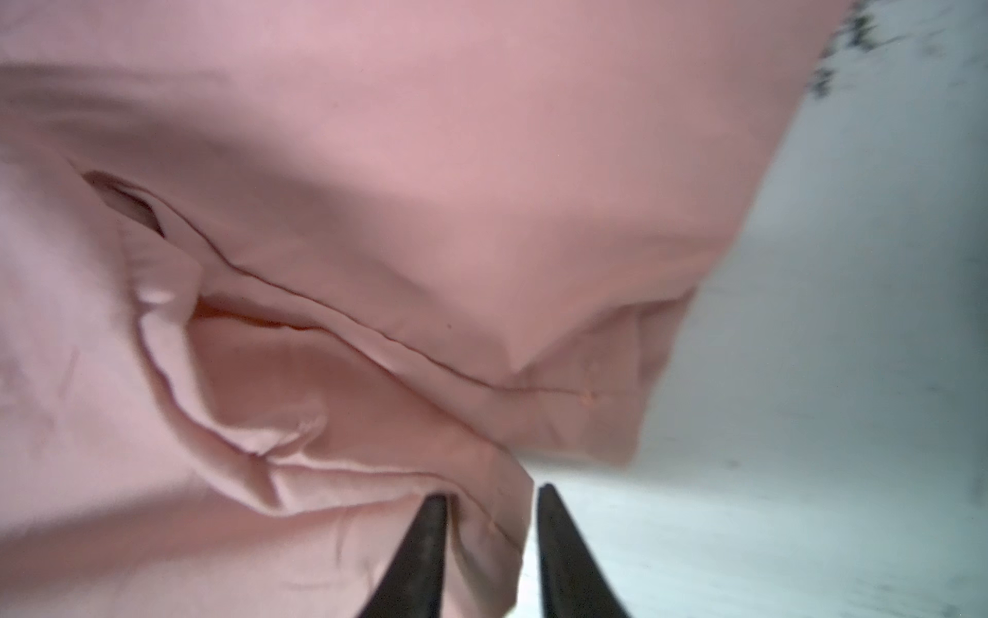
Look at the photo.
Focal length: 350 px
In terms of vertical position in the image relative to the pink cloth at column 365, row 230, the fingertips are further down.
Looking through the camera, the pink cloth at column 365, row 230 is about 12.6 cm away.
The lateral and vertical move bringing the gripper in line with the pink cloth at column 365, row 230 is 4.4 cm to the left and 5.3 cm up.
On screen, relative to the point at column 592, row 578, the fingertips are higher.
